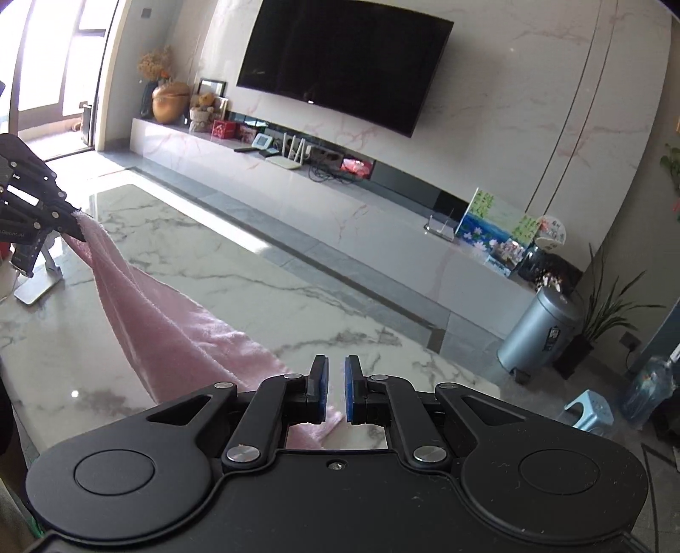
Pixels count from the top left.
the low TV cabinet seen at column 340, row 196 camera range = 5.2 ft
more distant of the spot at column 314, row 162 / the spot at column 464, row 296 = The spot at column 314, row 162
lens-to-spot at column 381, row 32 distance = 4.0 ft
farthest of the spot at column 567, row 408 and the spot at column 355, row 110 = The spot at column 355, row 110
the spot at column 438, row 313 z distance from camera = 5.0 ft
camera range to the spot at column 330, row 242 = 5.6 ft
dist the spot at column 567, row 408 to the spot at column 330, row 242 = 5.0 ft
